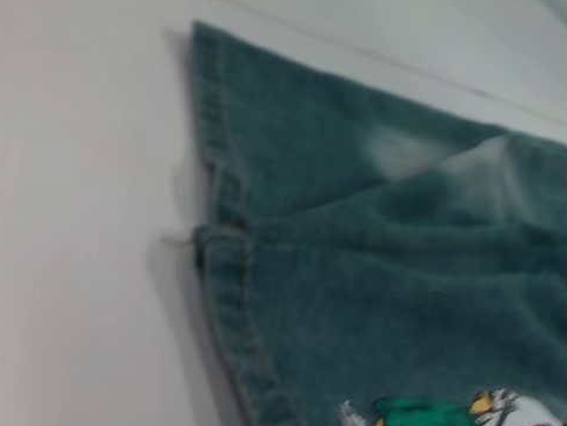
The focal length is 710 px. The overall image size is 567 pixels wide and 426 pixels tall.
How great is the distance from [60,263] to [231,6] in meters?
0.291

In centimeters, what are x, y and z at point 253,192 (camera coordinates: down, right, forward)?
(-1.0, -1.4, 33.8)

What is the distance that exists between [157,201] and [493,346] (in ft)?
0.531

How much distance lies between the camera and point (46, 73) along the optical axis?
12.81 inches

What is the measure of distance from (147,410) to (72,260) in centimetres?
6.1

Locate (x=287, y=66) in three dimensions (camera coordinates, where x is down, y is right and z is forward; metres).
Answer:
(-0.095, 0.003, 0.464)

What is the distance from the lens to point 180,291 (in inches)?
10.71

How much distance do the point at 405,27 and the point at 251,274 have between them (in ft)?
1.489

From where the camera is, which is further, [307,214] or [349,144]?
[349,144]

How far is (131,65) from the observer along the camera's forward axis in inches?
14.51

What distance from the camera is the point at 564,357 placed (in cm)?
34.2

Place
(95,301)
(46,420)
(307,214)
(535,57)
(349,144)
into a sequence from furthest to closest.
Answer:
1. (535,57)
2. (349,144)
3. (307,214)
4. (95,301)
5. (46,420)

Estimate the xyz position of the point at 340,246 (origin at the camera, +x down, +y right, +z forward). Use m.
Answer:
(0.015, 0.026, 0.320)

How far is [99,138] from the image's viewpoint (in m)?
0.312

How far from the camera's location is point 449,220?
15.82 inches

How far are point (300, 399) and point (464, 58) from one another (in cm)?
52.8

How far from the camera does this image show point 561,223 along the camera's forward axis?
1.608ft

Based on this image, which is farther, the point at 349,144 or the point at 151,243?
the point at 349,144

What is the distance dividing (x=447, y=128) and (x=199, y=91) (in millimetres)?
214

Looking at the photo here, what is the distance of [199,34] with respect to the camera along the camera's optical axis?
16.68 inches

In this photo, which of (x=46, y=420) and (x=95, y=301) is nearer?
(x=46, y=420)

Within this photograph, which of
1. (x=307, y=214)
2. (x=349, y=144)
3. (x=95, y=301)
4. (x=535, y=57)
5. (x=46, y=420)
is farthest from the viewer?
(x=535, y=57)

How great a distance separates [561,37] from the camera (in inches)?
40.80
